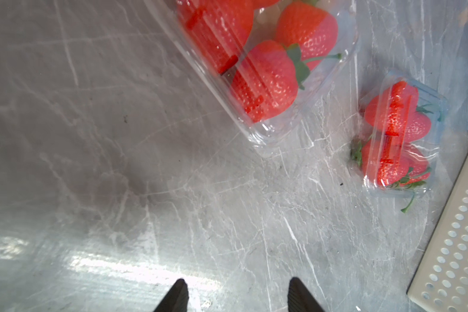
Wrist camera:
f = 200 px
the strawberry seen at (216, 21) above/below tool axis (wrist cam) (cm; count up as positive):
10.6
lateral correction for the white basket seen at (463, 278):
right
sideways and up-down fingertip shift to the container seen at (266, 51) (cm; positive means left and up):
[-1.4, 9.5]
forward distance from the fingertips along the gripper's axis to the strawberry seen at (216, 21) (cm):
4.9
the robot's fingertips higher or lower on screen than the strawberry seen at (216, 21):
lower
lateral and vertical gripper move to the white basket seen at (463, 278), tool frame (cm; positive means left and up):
[-33.0, -17.2]
